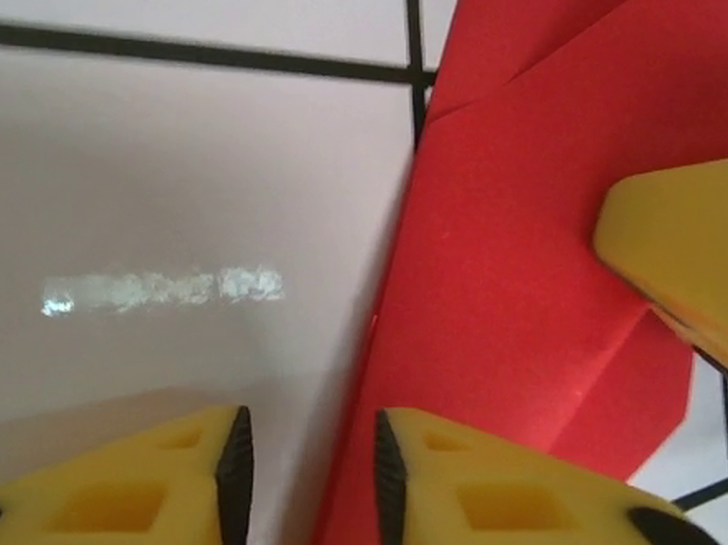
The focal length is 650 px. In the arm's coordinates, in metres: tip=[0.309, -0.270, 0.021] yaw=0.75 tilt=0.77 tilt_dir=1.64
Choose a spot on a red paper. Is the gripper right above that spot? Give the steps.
Red paper: pixel (633, 33)
Going straight down, the gripper lands at: (268, 418)
Gap right in the image ≈ 0.070 m
Gap up in the image ≈ 0.072 m
Image right, in the arm's axes = (cos(yaw), sin(yaw)) = (cos(0.75), sin(0.75)) = (0.732, 0.682)
Image up, in the arm's axes = (-sin(yaw), cos(yaw)) = (-0.682, 0.732)
Move = gap right × image right + gap up × image up = 0.070 × (0.732, 0.682) + 0.072 × (-0.682, 0.732) = (0.002, 0.100) m
New position = tip + move = (0.309, -0.270) + (0.002, 0.100) = (0.311, -0.170) m
Length of the move = √(0.002² + 0.100²) = 0.100 m
Lined up (within 0.02 m)? 0.100 ≥ 0.02, so no
